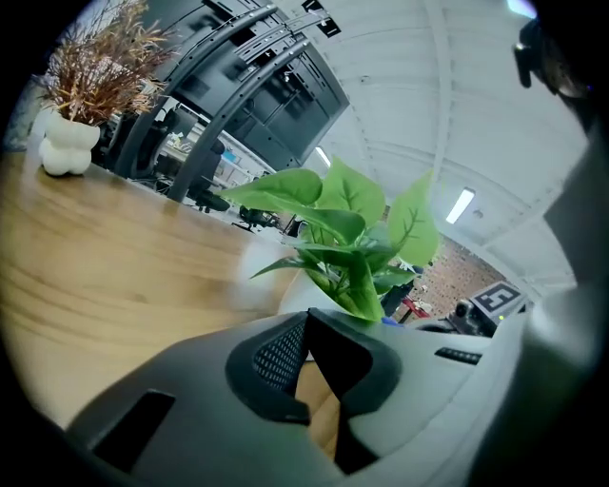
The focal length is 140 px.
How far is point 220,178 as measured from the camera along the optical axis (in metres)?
2.567

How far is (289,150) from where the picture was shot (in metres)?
0.621

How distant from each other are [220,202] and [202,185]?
0.323 m

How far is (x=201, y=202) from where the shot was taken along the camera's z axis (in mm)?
1420

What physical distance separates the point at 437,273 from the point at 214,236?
403.0 cm

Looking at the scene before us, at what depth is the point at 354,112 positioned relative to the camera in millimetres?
1891

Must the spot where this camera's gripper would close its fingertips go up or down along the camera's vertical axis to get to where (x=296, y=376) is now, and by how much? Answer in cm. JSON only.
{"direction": "down", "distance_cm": 4.2}

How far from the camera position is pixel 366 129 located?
2124mm

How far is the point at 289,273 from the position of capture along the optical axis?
0.328 m

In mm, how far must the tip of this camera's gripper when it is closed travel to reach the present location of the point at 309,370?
81

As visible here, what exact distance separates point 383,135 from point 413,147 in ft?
1.883

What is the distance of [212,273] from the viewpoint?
0.555ft

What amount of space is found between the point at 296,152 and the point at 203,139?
44.8 centimetres

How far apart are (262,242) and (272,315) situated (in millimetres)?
270

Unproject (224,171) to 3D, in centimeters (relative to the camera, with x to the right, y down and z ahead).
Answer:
(-173.4, -150.9, 264.8)

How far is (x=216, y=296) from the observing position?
0.464 ft

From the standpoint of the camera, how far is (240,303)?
0.156 meters

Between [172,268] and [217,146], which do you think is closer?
[172,268]

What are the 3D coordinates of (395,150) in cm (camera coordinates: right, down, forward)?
(166.9, -170.6, 215.0)

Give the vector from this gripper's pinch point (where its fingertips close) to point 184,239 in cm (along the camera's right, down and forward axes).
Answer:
(-19.6, -5.8, 7.4)

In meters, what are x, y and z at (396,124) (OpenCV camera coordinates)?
(1.418, -1.851, 1.642)

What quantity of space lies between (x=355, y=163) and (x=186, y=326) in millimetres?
3977

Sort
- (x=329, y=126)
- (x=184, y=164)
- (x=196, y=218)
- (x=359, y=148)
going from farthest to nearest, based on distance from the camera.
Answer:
1. (x=359, y=148)
2. (x=329, y=126)
3. (x=184, y=164)
4. (x=196, y=218)

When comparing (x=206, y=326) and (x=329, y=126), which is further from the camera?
(x=329, y=126)

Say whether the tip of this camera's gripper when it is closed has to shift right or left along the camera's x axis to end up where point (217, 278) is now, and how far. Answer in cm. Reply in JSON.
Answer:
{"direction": "left", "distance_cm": 12.3}

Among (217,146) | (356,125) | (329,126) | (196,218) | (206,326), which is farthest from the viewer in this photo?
(356,125)

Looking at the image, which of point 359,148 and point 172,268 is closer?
point 172,268
